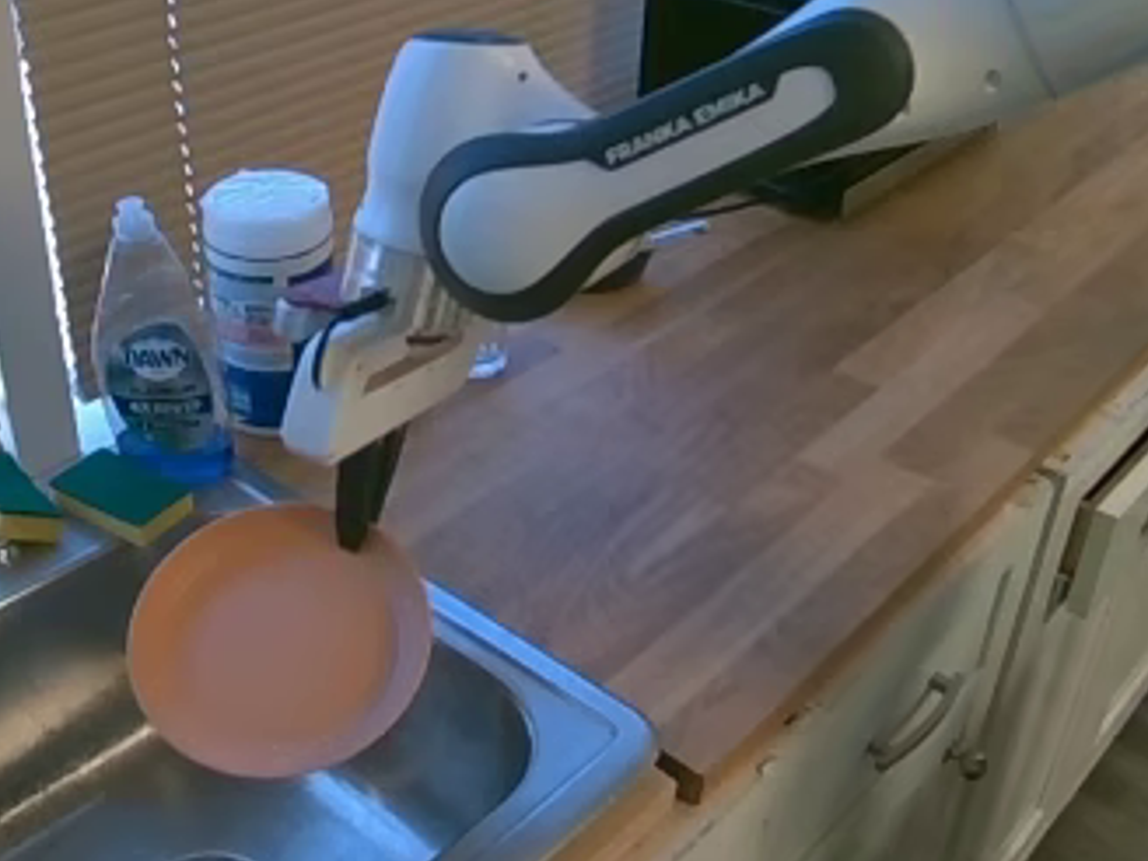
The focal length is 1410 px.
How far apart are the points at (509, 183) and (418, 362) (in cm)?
21.9
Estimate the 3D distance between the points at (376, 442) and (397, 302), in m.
0.107
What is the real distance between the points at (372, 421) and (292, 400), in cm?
6.3
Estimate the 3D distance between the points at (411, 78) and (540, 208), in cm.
15.0
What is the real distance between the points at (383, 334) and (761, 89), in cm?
28.1
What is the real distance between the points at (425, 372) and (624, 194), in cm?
25.5
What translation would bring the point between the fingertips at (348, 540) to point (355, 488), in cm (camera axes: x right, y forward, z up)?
0.5, -3.1, 3.9
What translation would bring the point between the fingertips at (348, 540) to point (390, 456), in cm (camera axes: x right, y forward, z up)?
2.9, -1.9, 5.9
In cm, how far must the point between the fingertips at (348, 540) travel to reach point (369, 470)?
6.8
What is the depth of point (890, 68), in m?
0.666
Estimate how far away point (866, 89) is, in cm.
66.7
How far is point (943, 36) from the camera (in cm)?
67.3
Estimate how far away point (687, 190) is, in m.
0.696
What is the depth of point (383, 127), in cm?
83.7
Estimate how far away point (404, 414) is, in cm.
91.6
